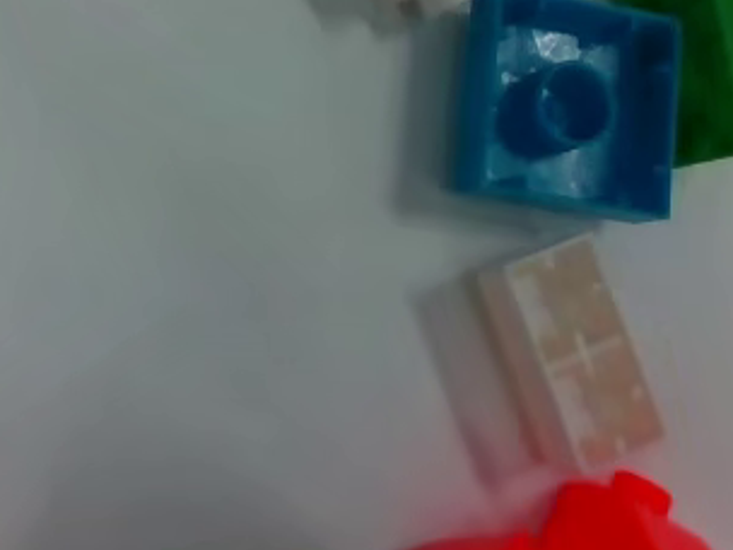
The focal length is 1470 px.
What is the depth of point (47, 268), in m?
0.202
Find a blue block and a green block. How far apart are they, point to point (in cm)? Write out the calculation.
Blue block: pixel (567, 109), depth ≈ 22.3 cm
Green block: pixel (726, 119), depth ≈ 22.4 cm
Offset in the image plane ≈ 2.4 cm
Depth offset = 22.4 - 22.3 = 0.1 cm
Total distance = √(offset in the image plane² + depth offset²) = √(2.4² + 0.1²) = 2.4 cm
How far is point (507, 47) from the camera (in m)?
0.222
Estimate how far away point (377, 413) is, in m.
0.213
